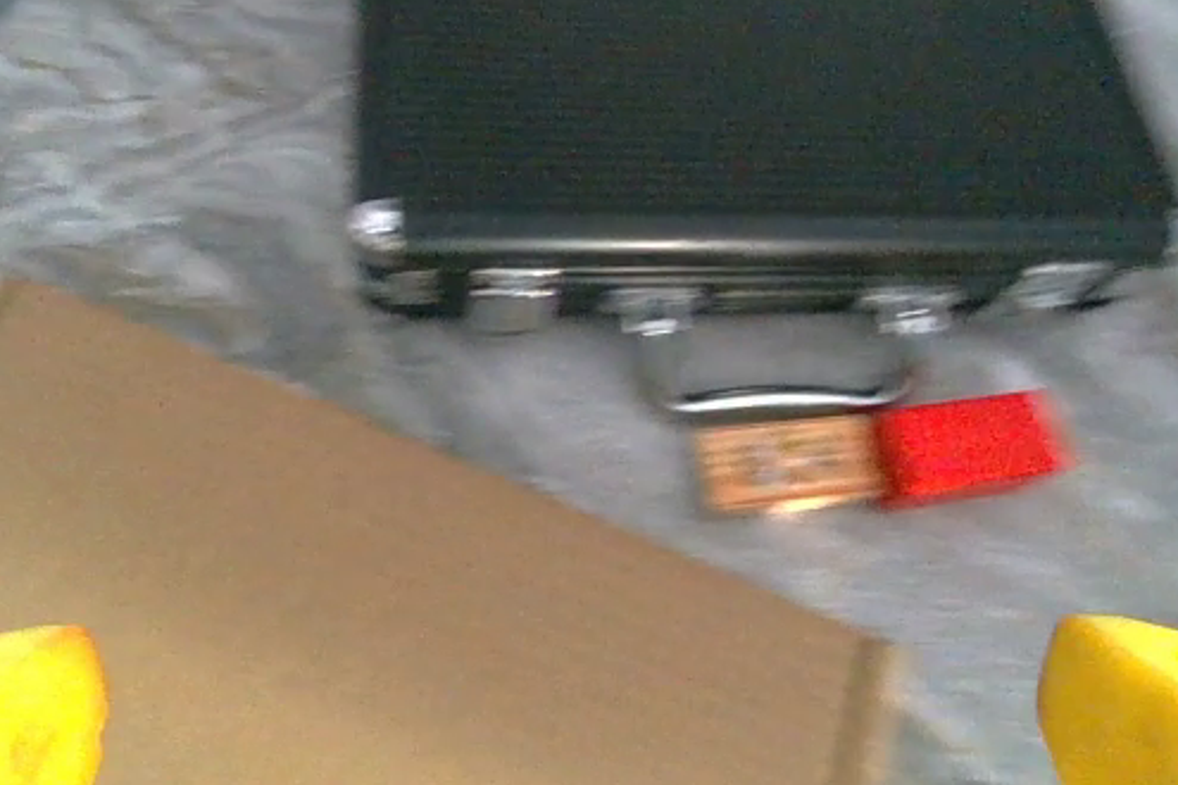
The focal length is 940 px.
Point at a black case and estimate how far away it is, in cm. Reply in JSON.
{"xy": [750, 72], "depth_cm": 32.7}
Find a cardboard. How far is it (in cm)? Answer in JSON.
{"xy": [396, 674], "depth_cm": 24.2}
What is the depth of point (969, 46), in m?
0.34
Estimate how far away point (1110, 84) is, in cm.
34.6
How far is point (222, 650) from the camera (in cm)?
23.9
